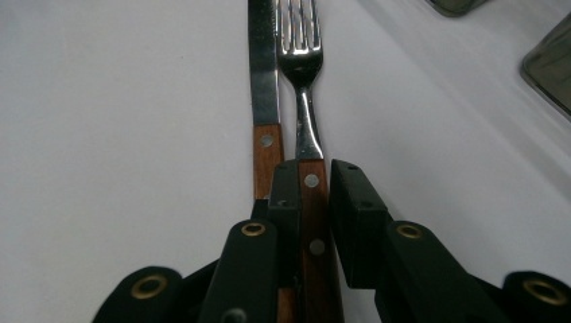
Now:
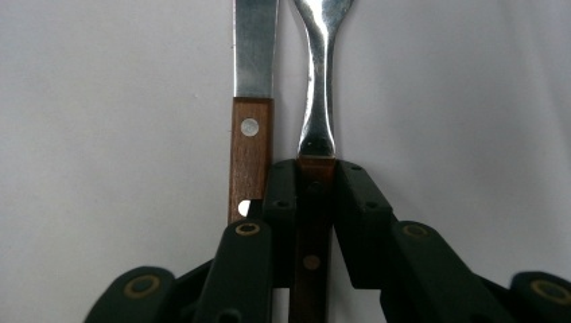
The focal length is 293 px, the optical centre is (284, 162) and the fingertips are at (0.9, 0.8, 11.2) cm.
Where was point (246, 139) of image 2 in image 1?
[264, 150]
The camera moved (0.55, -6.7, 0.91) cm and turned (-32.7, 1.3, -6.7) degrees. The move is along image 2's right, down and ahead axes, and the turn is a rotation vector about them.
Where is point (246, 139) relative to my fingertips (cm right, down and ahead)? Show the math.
Match in image 1: (264, 150)
Lens distortion: small
With the camera's turn undone = (264, 150) rotated by (32.7, -1.3, 6.7) degrees = (265, -47)
Disparity in y = -47 - 139 = -186 px
Pixels from centre = -47 - 162 = -209 px
Depth = (focal length * move down - pixels from centre * move ahead) / disparity = (293 * (-6.7) - (-209) * 0.91) / (-186) = (-1963.1 - (-190.19)) / (-186) = -1772.91 / (-186) = 9.5 cm
Right of the camera = (x - centre x) * depth / focal length = (246 - 284) * 9.5 / 293 = -1.2 cm
Down from the camera = (y - centre y) * depth / focal length = (139 - 162) * 9.5 / 293 = -0.7 cm
From the fingertips = (right, down, depth) - fingertips = (-1.2, -0.7, 9.5) - (0.9, 0.8, 11.2) = (-2.1, -1.5, -1.7) cm
Is that point where the fingertips would close? no
